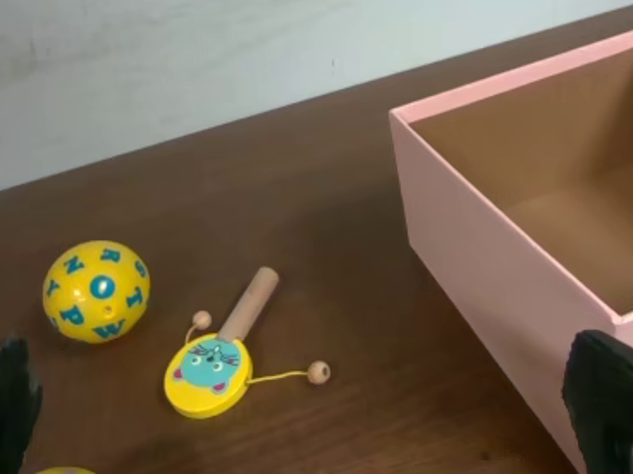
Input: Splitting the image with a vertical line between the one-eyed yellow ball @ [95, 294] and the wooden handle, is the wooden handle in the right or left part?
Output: right
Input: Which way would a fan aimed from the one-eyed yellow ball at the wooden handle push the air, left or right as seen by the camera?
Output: right
